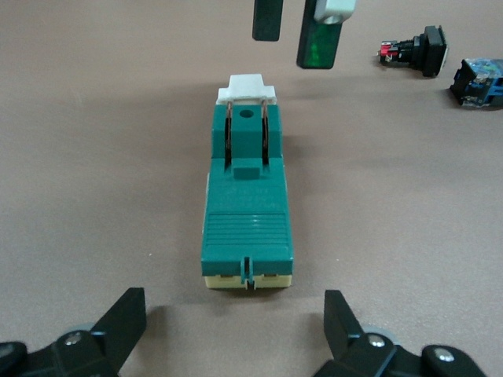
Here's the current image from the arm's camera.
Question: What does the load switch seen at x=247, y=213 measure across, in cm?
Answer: 4 cm.

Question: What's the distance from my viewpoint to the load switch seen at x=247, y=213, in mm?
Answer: 156 mm.

